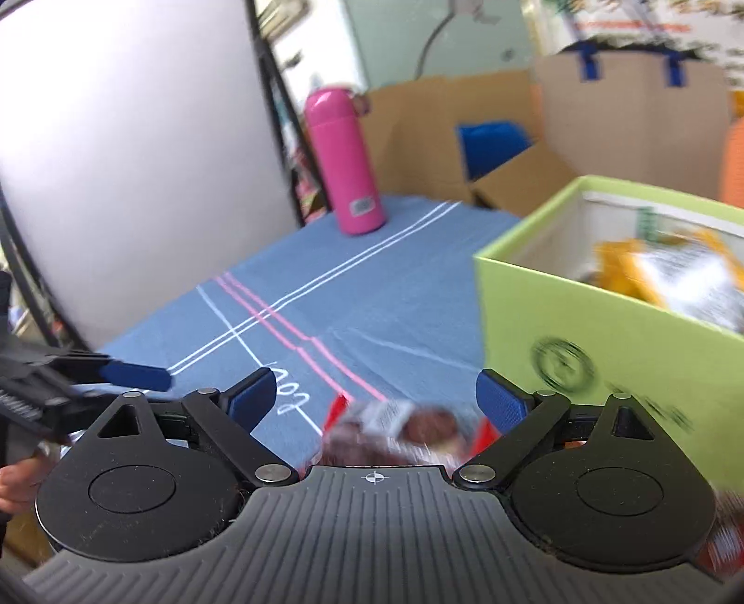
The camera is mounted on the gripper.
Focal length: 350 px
For it to be horizontally centred in the picture, the green box at (556,332) would have to travel to the left.
Toward the green box at (556,332), the pink bottle at (331,116) needs a camera-frame move of 0.141 meters right, 0.236 meters down and 0.242 meters back.
